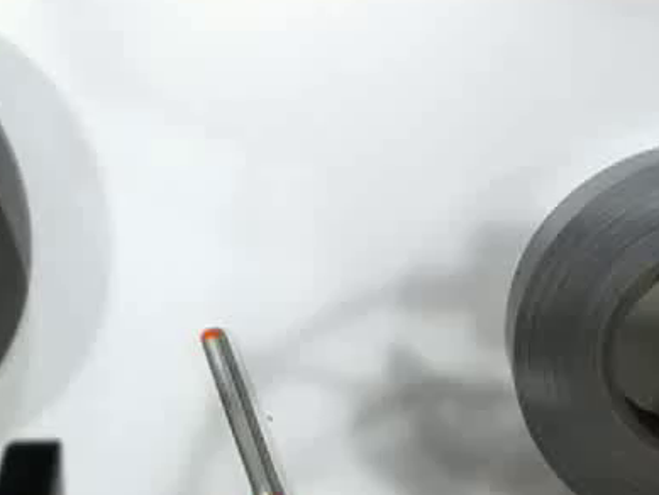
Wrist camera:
Q: the depth at point column 80, row 78?
A. 20.4 inches
B. 32.7 inches
C. 52.4 inches
D. 12.7 inches
A: A
Q: What depth would a depth sensor at the camera report for the white tabletop @ column 251, row 124?
A. 11.4 inches
B. 20.4 inches
A: B
Q: What depth would a depth sensor at the camera report for point column 531, row 367?
A. 18.8 inches
B. 9.1 inches
A: A
Q: Is the camera more than 9 inches away from the tape roll @ column 568, row 344?
A. No
B. Yes
A: B
Q: depth of point column 390, row 211
A. 20.5 inches
B. 13.8 inches
A: A
Q: Distance of point column 476, row 119 from the lens?
A. 13.5 inches
B. 20.3 inches
C. 9.0 inches
D. 6.0 inches
A: B
Q: Find the distance between the white tabletop @ column 251, row 124 and the tape roll @ column 568, row 344.
A. 23.6 inches
B. 6.1 inches
C. 12.0 inches
D. 3.1 inches
A: B
